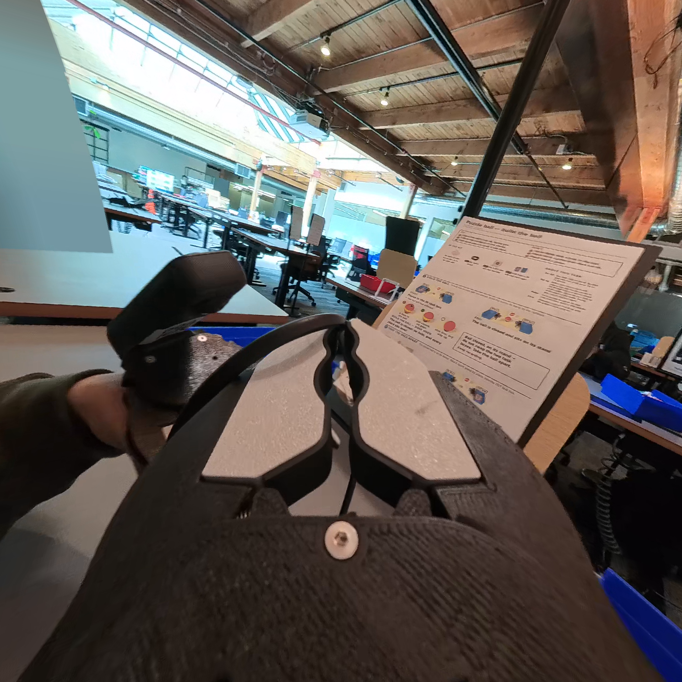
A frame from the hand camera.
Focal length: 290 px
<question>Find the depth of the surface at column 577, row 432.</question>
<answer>Its depth is about 162.3 cm.</answer>
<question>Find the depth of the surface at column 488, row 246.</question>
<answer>Its depth is about 52.9 cm.</answer>
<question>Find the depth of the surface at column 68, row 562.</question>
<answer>Its depth is about 27.7 cm.</answer>
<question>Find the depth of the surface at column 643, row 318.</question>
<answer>Its depth is about 491.1 cm.</answer>
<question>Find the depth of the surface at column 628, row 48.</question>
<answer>Its depth is about 204.8 cm.</answer>
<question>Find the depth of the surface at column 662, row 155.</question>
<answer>Its depth is about 319.0 cm.</answer>
